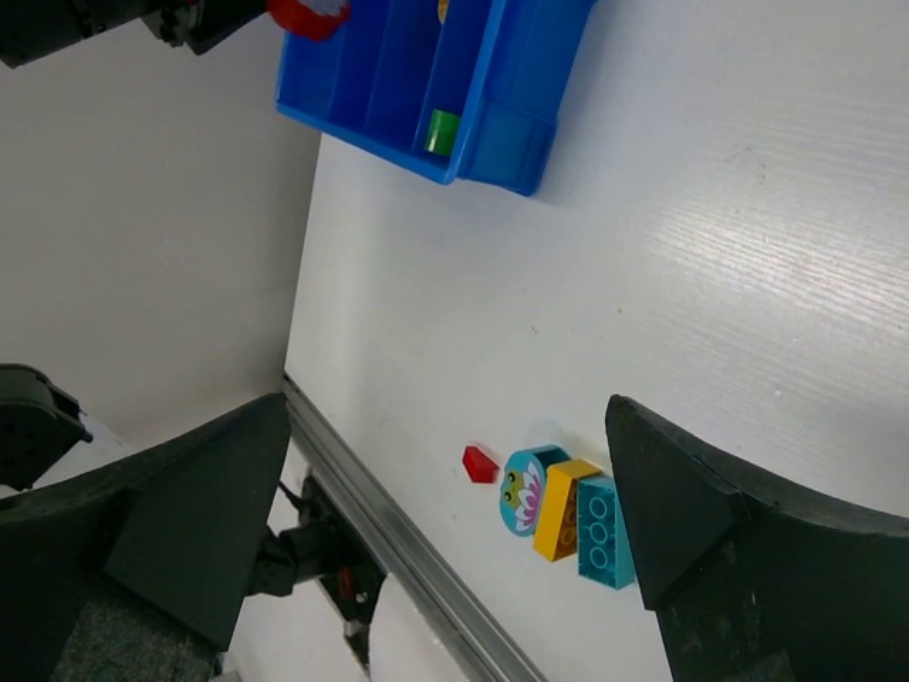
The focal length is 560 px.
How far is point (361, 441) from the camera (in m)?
0.631
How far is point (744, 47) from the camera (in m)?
0.302
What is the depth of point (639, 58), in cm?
35.2
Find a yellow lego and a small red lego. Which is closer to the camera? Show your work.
Yellow lego: pixel (557, 526), depth: about 36.8 cm
Small red lego: pixel (480, 468), depth: about 45.4 cm
Depths: 36.8 < 45.4
Closer: yellow lego
